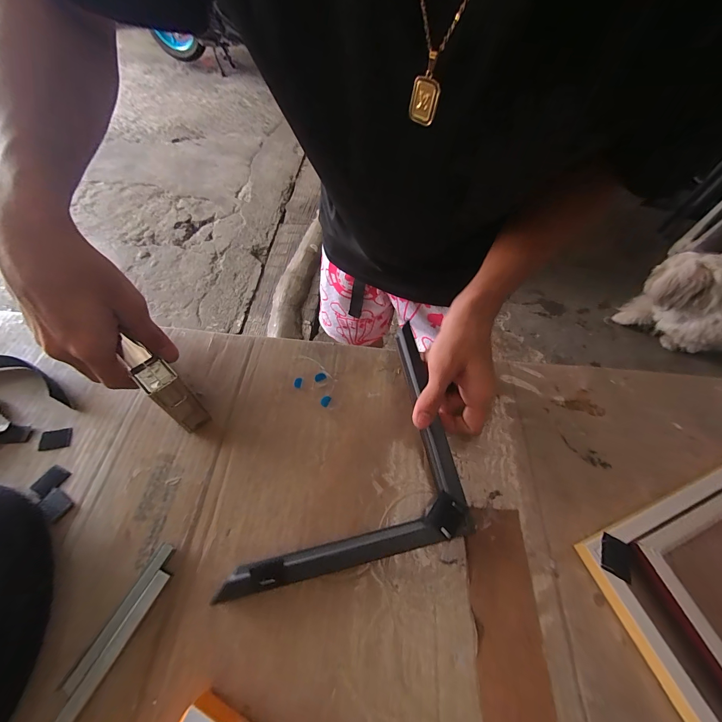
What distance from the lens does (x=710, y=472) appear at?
282mm

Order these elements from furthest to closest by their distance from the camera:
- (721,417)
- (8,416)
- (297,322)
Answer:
(297,322), (721,417), (8,416)

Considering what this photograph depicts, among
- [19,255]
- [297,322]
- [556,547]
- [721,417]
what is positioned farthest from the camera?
[297,322]

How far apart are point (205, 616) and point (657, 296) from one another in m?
1.734

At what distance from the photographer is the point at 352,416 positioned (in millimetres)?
310

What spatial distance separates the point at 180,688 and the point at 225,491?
12.2cm

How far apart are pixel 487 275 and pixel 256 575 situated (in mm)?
307

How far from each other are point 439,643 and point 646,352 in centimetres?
169.7

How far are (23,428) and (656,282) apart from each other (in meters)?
1.845

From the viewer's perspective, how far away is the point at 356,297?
54.7cm

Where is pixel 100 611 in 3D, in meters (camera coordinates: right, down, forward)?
(-0.184, 0.177, 0.217)

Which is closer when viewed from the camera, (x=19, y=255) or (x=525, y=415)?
(x=19, y=255)

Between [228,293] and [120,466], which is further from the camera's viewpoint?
[228,293]

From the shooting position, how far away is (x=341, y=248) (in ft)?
1.580

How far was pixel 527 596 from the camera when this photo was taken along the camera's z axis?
0.772 feet

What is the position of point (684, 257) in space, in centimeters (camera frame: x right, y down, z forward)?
(126.1, -40.3, 119.9)

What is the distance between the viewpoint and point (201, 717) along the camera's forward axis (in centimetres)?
17.8

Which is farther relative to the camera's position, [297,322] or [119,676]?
[297,322]

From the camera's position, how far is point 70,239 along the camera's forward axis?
0.691ft

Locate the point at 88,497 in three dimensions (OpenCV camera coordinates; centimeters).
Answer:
(-22.6, 11.3, 25.6)

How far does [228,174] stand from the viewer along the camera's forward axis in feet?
6.654

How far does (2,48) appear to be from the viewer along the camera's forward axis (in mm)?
214

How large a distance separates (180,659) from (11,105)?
394 millimetres
